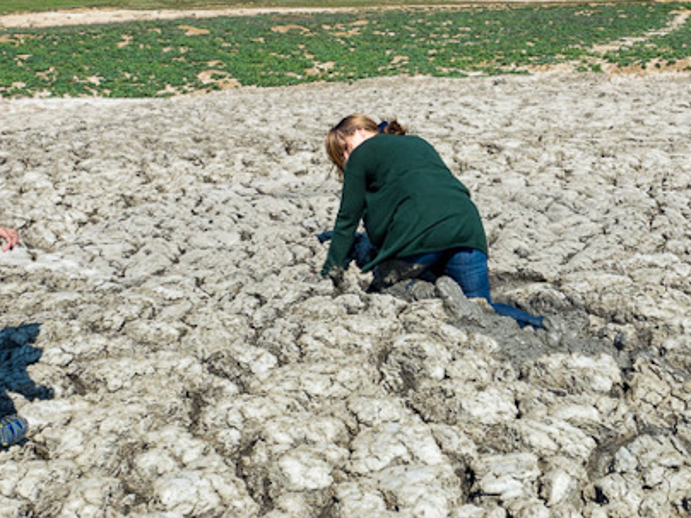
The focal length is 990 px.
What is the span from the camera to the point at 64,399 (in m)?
5.88

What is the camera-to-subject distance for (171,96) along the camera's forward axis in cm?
2048

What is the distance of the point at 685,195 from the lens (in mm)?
9306

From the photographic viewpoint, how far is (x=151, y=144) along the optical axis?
12020 mm

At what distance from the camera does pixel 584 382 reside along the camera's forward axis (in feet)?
18.7

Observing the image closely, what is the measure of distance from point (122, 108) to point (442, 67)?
758cm

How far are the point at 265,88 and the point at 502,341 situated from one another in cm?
1563

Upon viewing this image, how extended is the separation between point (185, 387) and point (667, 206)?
5135mm

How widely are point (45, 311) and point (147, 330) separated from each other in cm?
100

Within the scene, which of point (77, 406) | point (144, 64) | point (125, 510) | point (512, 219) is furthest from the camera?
point (144, 64)

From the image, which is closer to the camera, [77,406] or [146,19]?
[77,406]

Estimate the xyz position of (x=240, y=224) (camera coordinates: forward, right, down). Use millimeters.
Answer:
(9103, -949, -321)

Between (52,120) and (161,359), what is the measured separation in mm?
12015

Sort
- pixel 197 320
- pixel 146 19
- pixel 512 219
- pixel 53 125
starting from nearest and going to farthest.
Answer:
1. pixel 197 320
2. pixel 512 219
3. pixel 53 125
4. pixel 146 19

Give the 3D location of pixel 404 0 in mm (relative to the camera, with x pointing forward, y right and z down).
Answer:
(52368, 3177, -13895)

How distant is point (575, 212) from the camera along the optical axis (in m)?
9.07

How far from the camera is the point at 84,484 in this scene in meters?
5.00

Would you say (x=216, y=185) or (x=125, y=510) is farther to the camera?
(x=216, y=185)

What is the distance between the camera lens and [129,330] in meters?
6.76

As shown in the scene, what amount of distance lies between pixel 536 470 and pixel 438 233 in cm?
199

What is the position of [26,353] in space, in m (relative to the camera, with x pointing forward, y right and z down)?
(6.47, -2.01, 0.58)

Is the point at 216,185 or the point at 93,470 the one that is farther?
the point at 216,185

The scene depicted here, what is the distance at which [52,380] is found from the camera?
6096 mm
